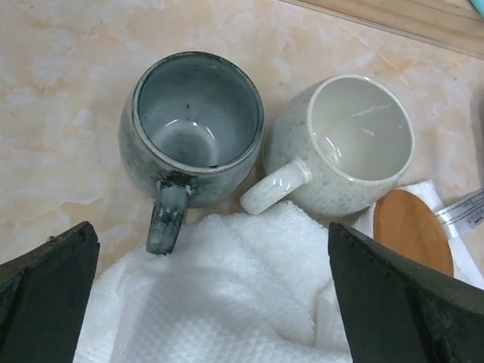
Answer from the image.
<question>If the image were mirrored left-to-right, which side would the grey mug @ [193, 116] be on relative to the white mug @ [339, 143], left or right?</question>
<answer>right</answer>
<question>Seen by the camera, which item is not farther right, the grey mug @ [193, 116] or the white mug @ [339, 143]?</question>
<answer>the grey mug</answer>
